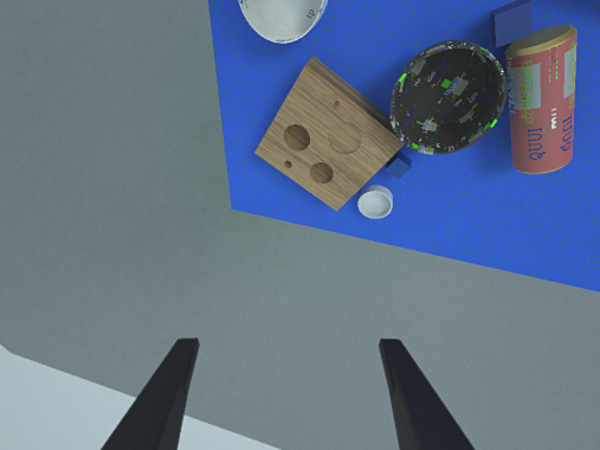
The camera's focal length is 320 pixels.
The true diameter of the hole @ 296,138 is 36 mm.
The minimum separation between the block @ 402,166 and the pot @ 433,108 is 38 mm.
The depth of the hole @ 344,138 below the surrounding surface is 5 mm.
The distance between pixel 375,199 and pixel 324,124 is 148 mm.
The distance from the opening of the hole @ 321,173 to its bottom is 19 mm.
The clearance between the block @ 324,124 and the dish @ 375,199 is 16 mm.
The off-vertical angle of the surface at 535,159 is 68°.
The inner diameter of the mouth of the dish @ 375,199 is 46 mm.
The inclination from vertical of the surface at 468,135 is 4°.
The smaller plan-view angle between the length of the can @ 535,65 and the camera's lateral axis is 64°.
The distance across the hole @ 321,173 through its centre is 33 mm.
